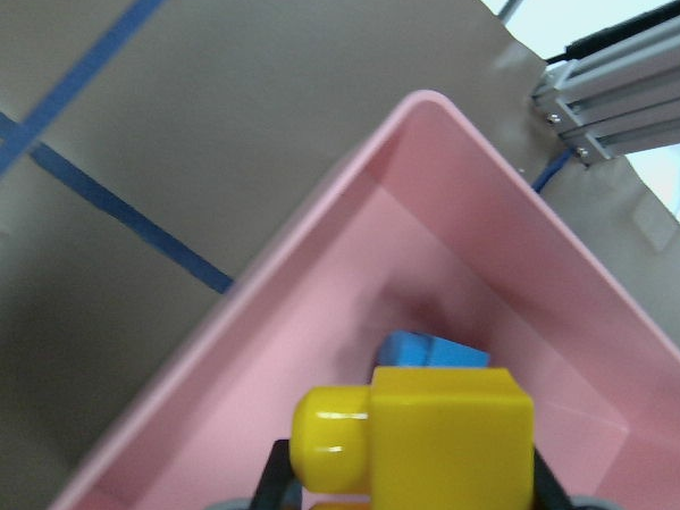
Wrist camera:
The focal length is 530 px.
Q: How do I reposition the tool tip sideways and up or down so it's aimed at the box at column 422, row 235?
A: 0.020 metres to the right, 0.060 metres up
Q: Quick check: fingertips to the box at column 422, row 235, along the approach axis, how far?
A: 0.158 metres
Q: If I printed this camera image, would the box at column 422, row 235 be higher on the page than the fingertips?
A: yes
